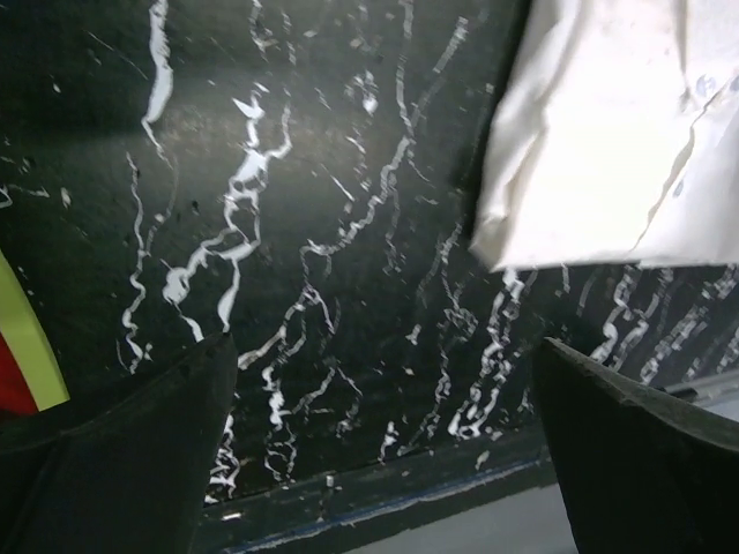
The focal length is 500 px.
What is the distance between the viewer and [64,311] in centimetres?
23.8

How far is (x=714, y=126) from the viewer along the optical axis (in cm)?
32.1

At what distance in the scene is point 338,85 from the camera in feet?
0.76

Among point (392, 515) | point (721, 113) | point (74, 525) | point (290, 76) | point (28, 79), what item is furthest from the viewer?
point (392, 515)

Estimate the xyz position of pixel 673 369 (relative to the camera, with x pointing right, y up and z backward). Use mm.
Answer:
(352, -107, -557)

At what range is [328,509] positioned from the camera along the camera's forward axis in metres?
0.42

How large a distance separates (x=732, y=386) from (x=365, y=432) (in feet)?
1.91

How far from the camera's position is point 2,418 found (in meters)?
0.21

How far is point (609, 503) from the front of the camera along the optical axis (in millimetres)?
95

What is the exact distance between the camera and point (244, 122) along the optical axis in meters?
0.22

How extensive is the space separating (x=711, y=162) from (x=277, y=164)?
0.30m

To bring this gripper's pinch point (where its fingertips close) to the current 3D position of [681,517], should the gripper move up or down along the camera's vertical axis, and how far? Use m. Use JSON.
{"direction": "down", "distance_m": 0.016}

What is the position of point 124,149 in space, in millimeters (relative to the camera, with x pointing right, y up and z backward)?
(-101, 53, -211)

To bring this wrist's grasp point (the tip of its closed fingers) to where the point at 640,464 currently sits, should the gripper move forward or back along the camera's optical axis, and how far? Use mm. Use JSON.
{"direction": "back", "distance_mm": 66}

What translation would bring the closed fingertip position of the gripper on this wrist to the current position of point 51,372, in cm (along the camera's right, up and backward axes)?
(-10.7, -1.2, -1.5)

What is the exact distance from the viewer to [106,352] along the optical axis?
0.849 feet

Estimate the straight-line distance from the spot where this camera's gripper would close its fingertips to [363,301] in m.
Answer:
0.16

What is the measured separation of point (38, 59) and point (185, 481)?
6.41 inches

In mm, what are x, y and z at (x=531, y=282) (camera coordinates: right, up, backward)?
(120, -4, -364)

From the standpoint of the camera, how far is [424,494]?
47.4cm

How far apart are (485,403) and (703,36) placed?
1.002 ft

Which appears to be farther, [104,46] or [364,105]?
[364,105]

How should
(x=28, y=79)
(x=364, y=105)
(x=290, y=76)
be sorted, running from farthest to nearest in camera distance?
(x=364, y=105), (x=290, y=76), (x=28, y=79)

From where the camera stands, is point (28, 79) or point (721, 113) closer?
point (28, 79)

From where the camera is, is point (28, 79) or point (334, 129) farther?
point (334, 129)

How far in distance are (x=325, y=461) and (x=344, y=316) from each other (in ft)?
0.45

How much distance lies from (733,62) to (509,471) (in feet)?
1.36
